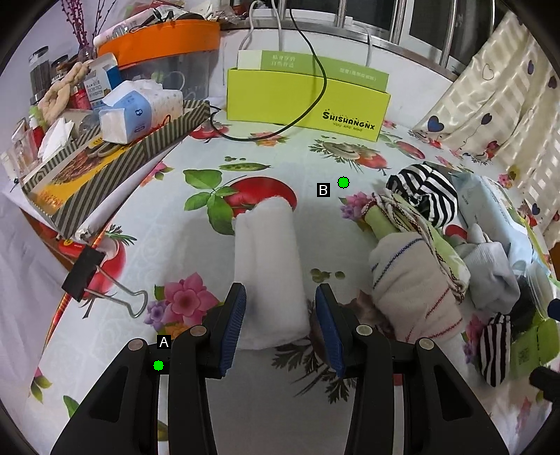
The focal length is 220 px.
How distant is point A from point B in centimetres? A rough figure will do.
23 centimeters
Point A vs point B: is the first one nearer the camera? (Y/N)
Y
